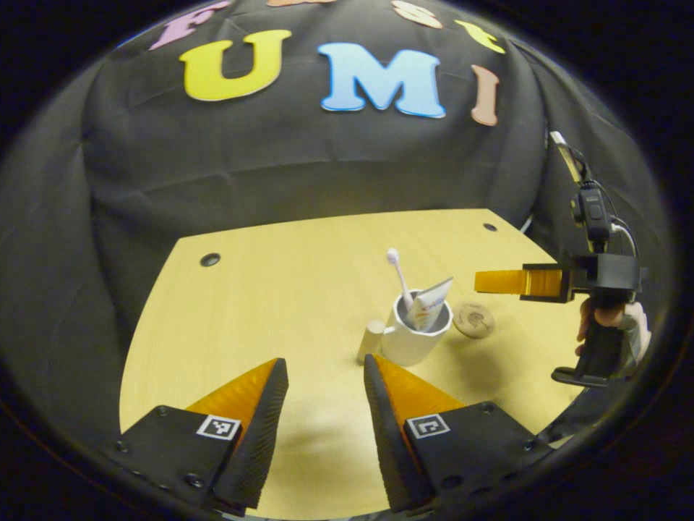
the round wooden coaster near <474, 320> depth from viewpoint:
41.2 centimeters
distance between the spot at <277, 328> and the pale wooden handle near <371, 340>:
19.2 centimeters
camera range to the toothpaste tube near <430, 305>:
24.9 centimeters
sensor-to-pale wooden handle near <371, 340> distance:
28.8 centimeters
